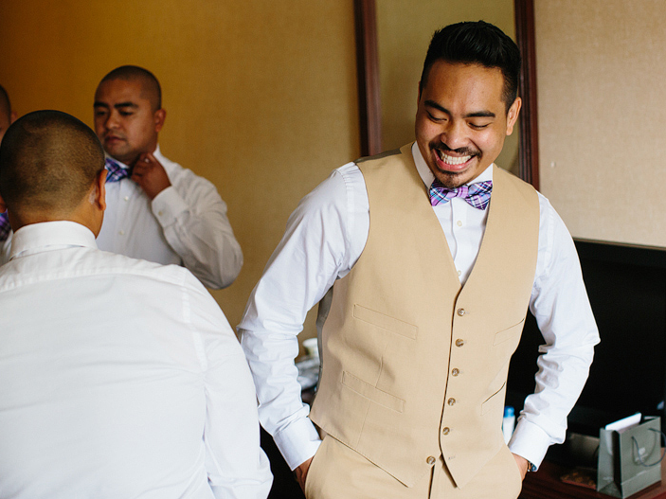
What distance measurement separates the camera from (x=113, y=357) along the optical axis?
0.92 m

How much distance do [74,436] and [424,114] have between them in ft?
2.96

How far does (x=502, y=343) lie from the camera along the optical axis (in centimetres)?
139

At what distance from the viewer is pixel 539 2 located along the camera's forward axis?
2041 mm

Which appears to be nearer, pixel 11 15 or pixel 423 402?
pixel 423 402

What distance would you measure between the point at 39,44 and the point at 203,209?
319 cm

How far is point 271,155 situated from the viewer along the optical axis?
113 inches

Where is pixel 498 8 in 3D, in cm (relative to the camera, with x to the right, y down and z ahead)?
(54, -78, 205)

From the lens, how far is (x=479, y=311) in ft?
4.36

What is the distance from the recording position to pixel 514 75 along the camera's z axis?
1356 millimetres

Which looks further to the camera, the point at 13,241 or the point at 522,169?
the point at 522,169

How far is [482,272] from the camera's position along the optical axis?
4.38ft

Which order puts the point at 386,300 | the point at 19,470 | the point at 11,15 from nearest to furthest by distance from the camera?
the point at 19,470 → the point at 386,300 → the point at 11,15

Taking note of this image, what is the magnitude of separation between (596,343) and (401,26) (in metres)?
1.29

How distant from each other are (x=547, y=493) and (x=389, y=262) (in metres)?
0.90

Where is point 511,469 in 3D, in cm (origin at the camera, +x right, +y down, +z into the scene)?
(41, 50, 146)

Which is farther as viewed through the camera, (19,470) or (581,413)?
(581,413)

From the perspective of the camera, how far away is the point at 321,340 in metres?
1.42

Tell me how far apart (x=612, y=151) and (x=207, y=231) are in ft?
4.40

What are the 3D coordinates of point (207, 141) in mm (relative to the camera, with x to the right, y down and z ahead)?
(-649, -556, 3235)

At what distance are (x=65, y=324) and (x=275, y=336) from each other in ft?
1.74

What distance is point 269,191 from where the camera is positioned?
289 centimetres

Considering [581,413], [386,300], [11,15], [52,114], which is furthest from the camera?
[11,15]
